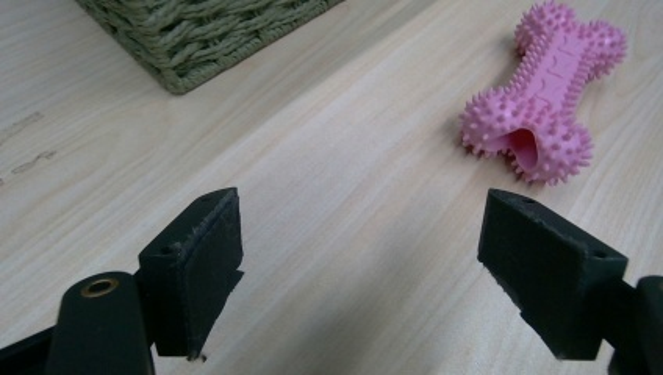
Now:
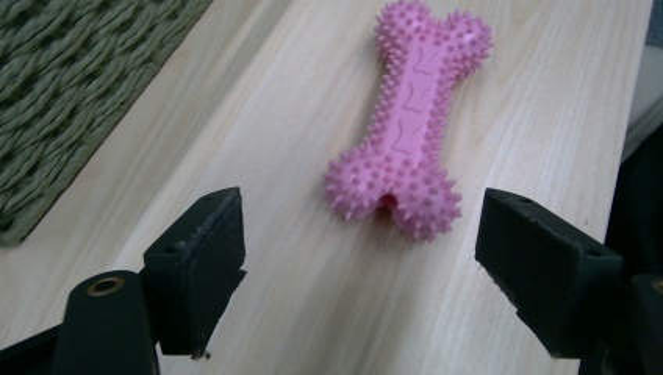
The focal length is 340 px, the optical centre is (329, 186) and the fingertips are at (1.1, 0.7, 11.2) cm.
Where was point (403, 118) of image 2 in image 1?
[546, 77]
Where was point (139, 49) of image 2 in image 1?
out of view
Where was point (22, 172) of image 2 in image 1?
[218, 32]
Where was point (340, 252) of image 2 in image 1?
[457, 180]
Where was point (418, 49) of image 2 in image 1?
[563, 36]
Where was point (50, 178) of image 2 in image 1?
[228, 51]
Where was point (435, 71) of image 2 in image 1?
[577, 54]
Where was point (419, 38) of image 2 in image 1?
[565, 30]
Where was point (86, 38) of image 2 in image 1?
out of view
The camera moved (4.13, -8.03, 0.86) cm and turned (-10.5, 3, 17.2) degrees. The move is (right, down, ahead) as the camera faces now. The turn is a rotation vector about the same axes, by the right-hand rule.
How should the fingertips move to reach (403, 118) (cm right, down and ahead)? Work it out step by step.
Same point in image 1: (546, 77)
Lens distortion: small
With the camera's turn undone = (546, 77) rotated by (10.5, -3, -17.2) degrees = (488, -55)
Disparity in y = -55 - 118 = -173 px
Pixels from centre = -55 - 186 = -241 px
Depth = (focal length * move down - pixels from centre * move ahead) / disparity = (340 * (-8.03) - (-241) * 0.86) / (-173) = (-2730.2 - (-207.26)) / (-173) = -2522.94 / (-173) = 14.6 cm
Right of the camera = (x - centre x) * depth / focal length = (403 - 329) * 14.6 / 340 = 3.2 cm
Down from the camera = (y - centre y) * depth / focal length = (118 - 186) * 14.6 / 340 = -2.9 cm
Offset = (right, down, depth) - fingertips = (3.2, -2.9, 14.6) - (1.1, 0.7, 11.2) = (2.1, -3.6, 3.4) cm
Between the fingers? no
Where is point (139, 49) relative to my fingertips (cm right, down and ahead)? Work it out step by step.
Same point in image 1: out of view, so can't triangulate
Estimated depth ~ 16.7 cm
Right of the camera ~ -9.4 cm
Down from the camera ~ -6.9 cm
Offset = (right, down, depth) - fingertips = (-9.4, -6.9, 16.7) - (1.1, 0.7, 11.2) = (-10.5, -7.6, 5.5) cm
Between the fingers? no
